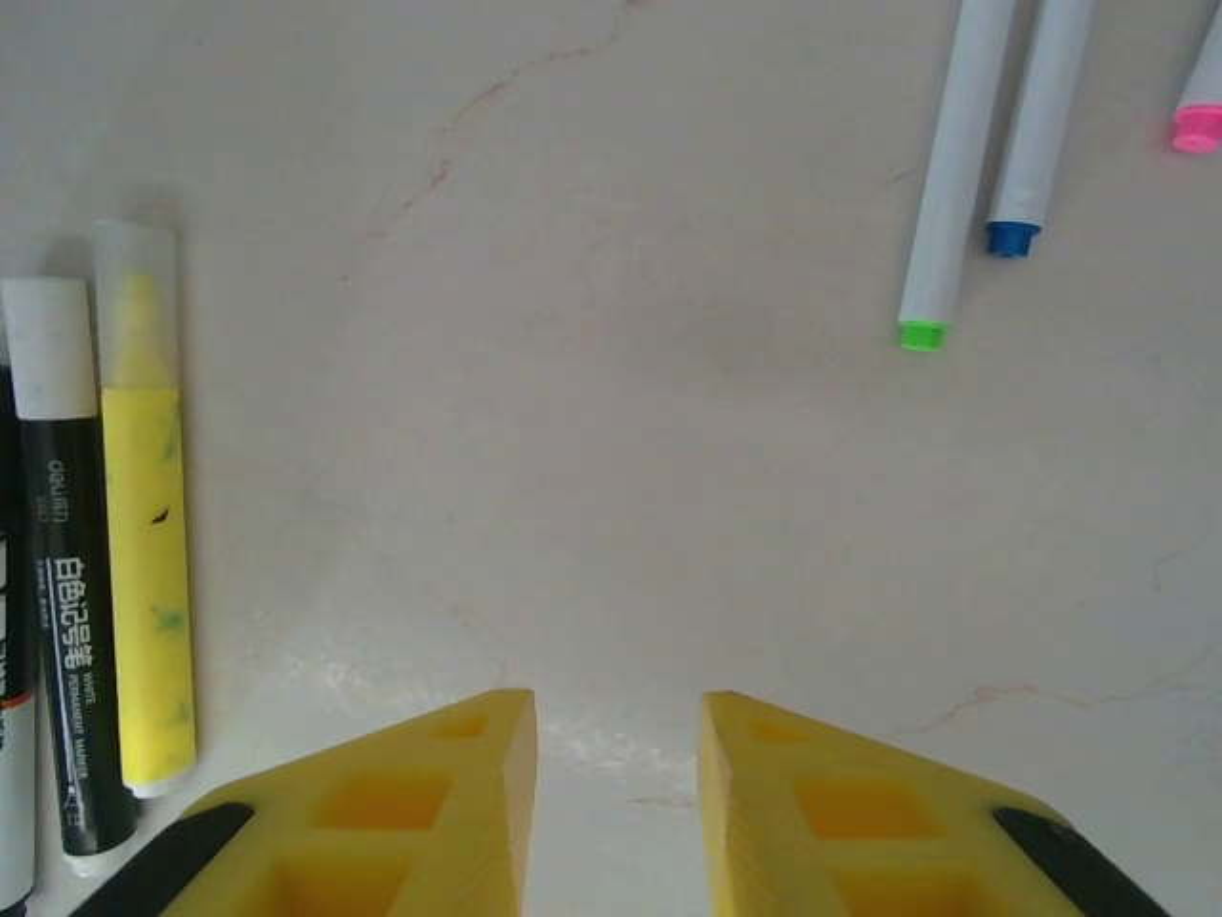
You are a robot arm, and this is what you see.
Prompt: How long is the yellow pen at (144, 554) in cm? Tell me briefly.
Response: Probably 13.3 centimeters.

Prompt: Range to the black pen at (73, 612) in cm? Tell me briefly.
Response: Depth: 17.1 centimeters.

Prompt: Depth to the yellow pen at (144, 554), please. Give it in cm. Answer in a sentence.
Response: The depth is 16.8 centimeters.

